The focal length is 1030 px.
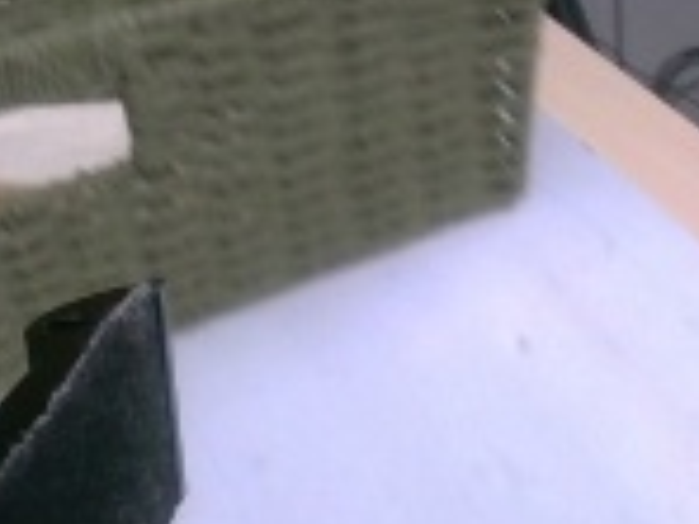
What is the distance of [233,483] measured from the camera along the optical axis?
1.061ft

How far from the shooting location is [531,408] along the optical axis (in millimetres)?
341

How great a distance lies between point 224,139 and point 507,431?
0.433ft

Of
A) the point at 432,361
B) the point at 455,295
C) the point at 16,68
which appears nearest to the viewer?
the point at 16,68

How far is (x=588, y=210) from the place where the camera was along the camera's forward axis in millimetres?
415

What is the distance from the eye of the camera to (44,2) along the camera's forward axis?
21.17 inches

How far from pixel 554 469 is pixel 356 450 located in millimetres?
64

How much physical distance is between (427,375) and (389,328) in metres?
0.026

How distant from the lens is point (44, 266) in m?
0.332

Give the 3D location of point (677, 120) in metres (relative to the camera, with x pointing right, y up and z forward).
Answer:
(0.159, 0.068, 0.488)

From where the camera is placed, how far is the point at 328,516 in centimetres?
31.3

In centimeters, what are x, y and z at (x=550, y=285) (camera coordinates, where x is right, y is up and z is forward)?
(7.6, -0.9, 38.4)

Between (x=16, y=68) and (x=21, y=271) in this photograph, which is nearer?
(x=16, y=68)

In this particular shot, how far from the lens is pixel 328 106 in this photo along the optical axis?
1.136 feet

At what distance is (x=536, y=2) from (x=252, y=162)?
0.374 ft

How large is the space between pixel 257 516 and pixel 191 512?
0.80 inches

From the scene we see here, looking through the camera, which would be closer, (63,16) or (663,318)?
(663,318)

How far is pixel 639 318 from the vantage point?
369 mm

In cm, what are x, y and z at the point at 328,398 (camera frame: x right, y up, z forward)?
(-0.7, -4.6, 34.7)

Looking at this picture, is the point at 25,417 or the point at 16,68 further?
the point at 16,68

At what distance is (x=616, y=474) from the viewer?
31.9 cm

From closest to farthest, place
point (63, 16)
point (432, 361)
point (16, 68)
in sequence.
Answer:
1. point (16, 68)
2. point (432, 361)
3. point (63, 16)

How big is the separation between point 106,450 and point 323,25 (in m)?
0.255
